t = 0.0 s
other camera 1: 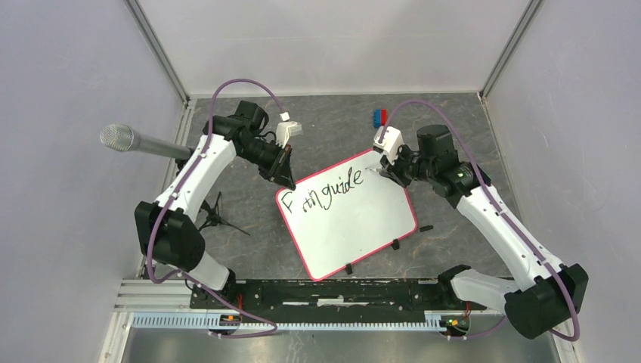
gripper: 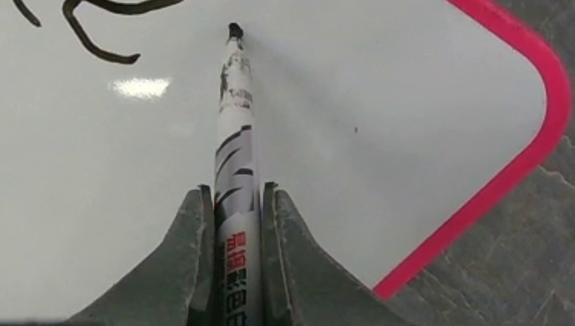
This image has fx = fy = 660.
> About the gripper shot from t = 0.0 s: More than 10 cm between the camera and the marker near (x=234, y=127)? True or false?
true
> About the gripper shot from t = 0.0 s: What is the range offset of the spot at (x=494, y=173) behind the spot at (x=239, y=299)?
Roughly 9.4 cm.
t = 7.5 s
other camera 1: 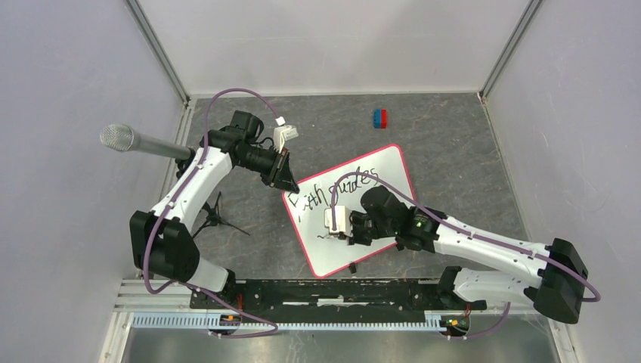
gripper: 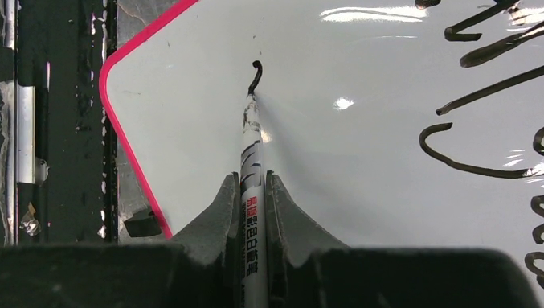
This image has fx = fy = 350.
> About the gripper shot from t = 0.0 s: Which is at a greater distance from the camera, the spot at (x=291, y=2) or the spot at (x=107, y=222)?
That's the spot at (x=107, y=222).
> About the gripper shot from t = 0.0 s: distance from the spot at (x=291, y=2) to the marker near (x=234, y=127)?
Straight line: 4.4 cm.
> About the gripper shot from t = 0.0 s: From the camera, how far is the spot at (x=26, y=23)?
I'd say 18.5 cm.
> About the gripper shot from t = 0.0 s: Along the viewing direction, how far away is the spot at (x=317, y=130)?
Approximately 18.7 cm.
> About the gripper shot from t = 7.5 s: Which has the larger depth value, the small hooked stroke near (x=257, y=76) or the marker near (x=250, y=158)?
the small hooked stroke
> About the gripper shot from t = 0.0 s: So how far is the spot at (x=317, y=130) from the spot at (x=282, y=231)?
They're about 7.8 cm apart.
